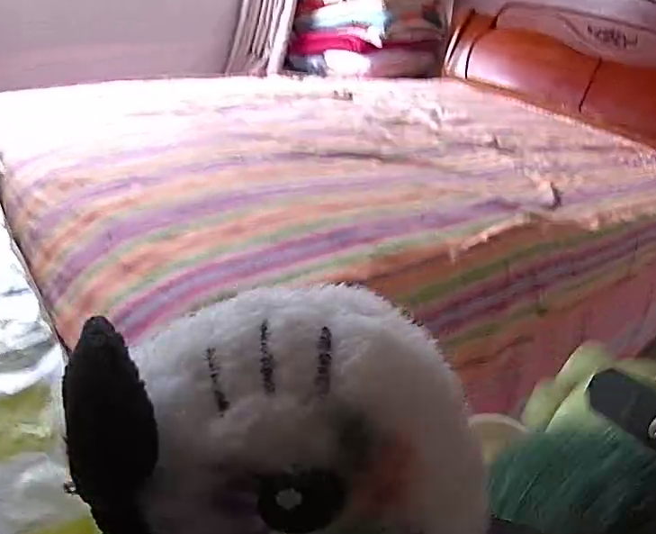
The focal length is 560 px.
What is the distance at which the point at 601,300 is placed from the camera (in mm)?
810

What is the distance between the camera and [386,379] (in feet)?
0.26

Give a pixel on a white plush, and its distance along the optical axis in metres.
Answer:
(307, 493), 0.075 metres

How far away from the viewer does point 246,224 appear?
55.0 cm

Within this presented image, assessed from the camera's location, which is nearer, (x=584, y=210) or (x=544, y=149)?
(x=584, y=210)

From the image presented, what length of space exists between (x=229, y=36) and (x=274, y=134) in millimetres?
2271

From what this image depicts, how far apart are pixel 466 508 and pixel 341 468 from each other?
0.078 feet

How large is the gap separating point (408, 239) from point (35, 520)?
0.45 metres

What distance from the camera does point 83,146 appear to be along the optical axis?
82.3 centimetres

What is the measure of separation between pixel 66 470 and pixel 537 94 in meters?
2.31

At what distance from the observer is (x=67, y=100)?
1.20 meters

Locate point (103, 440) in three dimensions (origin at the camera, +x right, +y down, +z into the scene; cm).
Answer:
(-3.2, 2.4, 7.1)

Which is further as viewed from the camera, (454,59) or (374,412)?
(454,59)

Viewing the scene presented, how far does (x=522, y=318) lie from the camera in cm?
63.6

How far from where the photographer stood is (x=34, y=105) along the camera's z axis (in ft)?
3.80

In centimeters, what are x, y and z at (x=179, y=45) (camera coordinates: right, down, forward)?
(-78.8, -121.3, 275.2)

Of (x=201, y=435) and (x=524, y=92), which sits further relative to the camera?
(x=524, y=92)

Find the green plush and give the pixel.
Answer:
(586, 493)

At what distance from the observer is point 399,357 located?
83 millimetres
